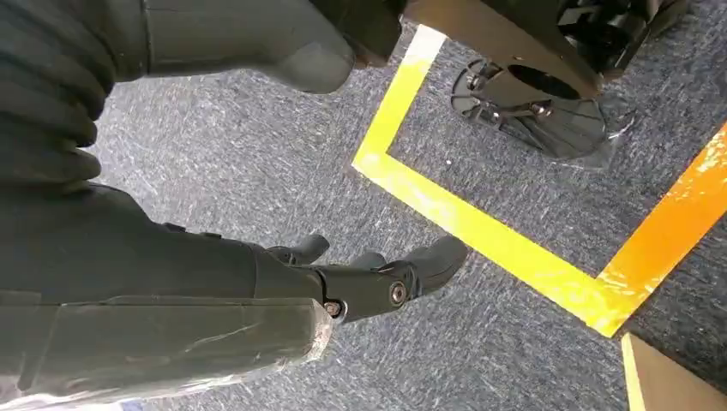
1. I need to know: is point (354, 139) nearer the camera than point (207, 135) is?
yes
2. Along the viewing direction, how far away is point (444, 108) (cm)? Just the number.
64.1
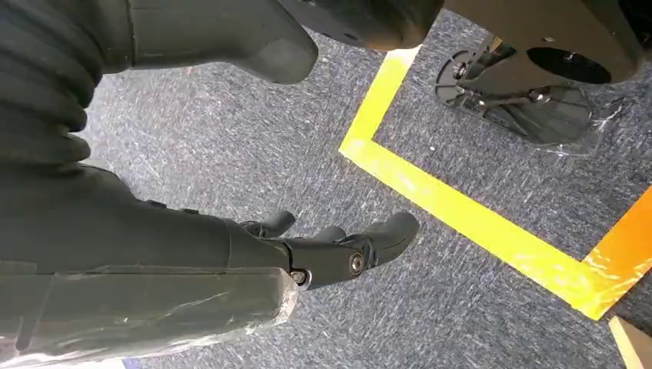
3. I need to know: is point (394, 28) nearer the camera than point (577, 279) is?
yes
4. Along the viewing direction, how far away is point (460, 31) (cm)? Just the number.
58.0
